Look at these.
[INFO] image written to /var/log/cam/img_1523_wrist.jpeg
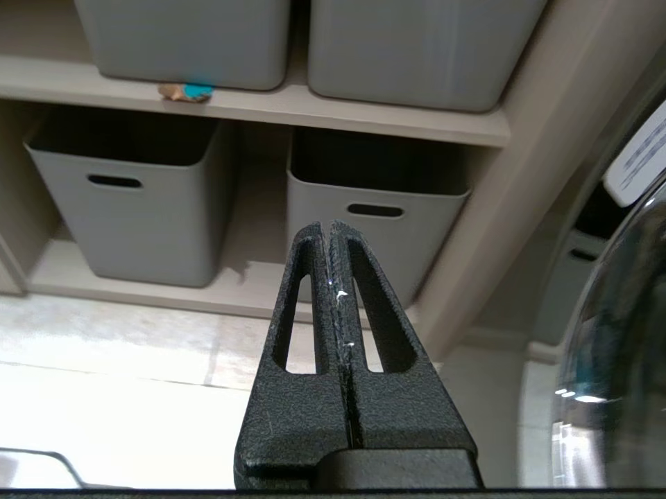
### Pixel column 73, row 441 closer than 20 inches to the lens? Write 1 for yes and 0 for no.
0

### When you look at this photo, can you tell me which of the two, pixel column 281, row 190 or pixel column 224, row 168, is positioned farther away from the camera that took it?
Pixel column 281, row 190.

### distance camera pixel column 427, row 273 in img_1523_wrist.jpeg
31.6 inches.

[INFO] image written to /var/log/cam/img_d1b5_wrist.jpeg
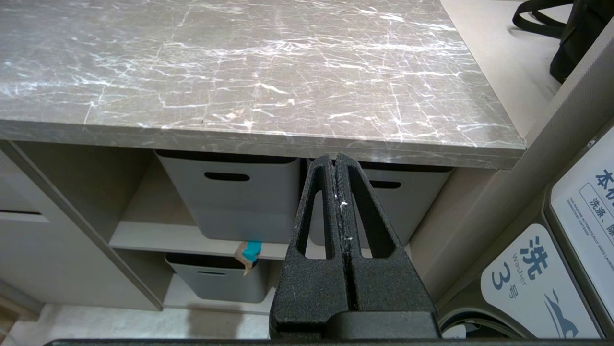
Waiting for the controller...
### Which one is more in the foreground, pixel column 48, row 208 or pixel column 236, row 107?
Pixel column 236, row 107.

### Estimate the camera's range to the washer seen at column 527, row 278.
13.3 inches.

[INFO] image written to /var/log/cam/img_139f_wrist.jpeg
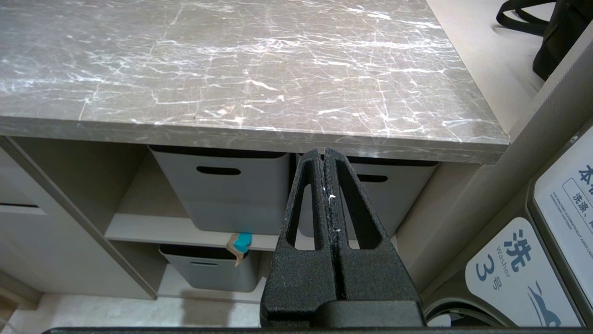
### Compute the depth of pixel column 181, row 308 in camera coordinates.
41.5 inches.

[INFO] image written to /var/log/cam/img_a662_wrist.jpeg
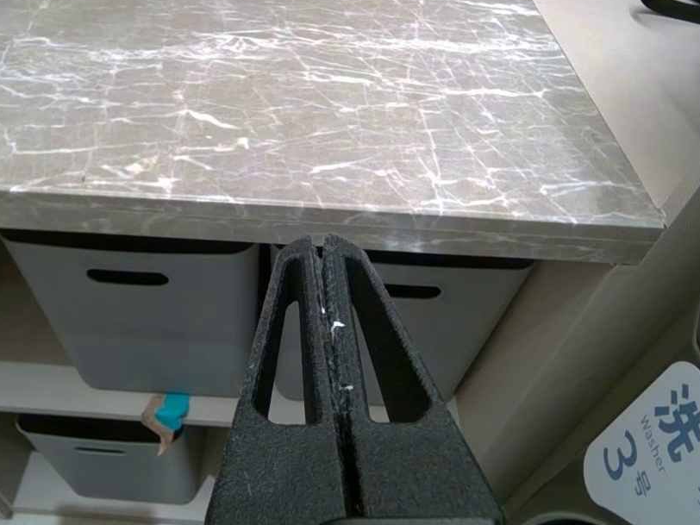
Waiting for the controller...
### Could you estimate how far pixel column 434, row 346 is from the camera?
25.2 inches.

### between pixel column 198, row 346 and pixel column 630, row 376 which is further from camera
Pixel column 198, row 346.

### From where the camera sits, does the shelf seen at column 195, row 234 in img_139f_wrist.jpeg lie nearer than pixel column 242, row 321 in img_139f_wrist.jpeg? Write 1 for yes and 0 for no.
1

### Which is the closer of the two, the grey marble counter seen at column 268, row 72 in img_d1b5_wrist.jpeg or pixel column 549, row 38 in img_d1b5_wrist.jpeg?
The grey marble counter seen at column 268, row 72 in img_d1b5_wrist.jpeg.

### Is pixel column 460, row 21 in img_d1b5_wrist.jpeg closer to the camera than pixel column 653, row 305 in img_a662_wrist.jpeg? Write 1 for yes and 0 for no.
0

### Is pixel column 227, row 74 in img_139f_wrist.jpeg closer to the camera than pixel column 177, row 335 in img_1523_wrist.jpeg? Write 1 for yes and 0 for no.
1

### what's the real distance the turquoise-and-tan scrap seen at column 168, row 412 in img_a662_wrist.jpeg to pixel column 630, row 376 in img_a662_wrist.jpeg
20.6 inches.

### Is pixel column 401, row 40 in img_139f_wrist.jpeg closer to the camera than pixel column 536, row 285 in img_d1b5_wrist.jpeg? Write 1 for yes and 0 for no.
0

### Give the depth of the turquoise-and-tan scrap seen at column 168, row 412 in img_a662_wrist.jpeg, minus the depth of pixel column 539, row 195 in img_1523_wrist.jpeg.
6.2 inches.

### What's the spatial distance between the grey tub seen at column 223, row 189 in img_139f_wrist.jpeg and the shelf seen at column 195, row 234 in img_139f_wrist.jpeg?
8.9 inches.

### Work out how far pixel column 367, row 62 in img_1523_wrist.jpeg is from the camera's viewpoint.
20.2 inches.

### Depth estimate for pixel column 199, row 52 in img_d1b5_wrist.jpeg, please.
20.0 inches.

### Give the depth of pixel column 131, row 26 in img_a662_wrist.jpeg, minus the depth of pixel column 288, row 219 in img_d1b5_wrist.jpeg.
-5.5 inches.

